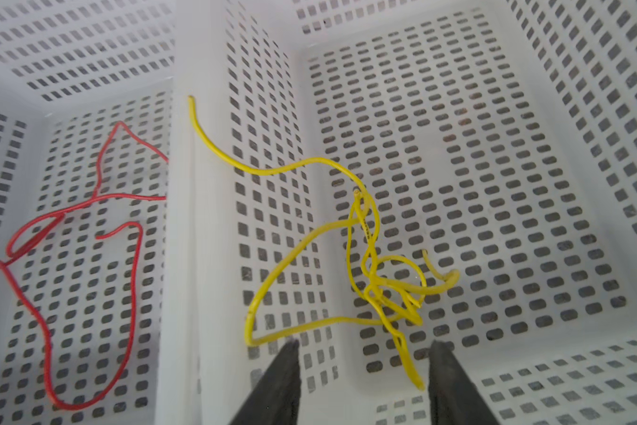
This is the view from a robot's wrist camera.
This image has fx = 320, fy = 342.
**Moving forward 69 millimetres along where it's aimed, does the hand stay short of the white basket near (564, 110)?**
yep

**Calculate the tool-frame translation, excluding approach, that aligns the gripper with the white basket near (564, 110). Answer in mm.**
right 152 millimetres, up 24 millimetres

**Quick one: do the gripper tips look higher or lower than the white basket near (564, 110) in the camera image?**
lower

